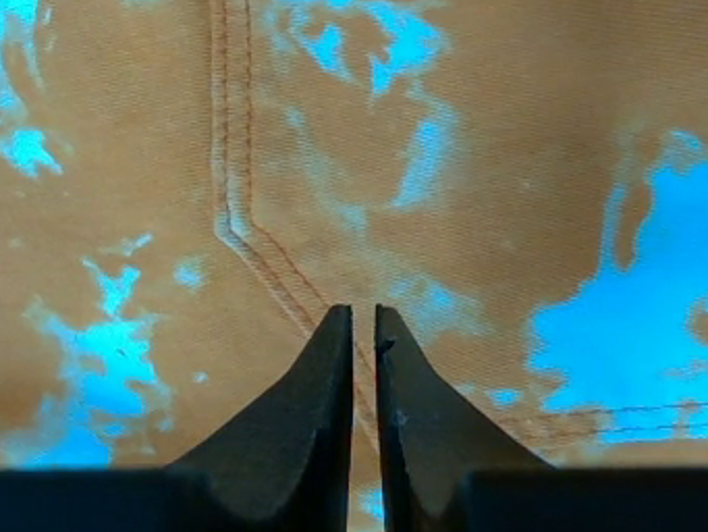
From the camera's view, does the back pocket add to the count of things on the gripper's right side?
A) yes B) no
-> A) yes
If the gripper visits the back pocket and then comes home, is the homeward part of the trip rightward as seen from the wrist camera?
A) no B) yes
-> A) no
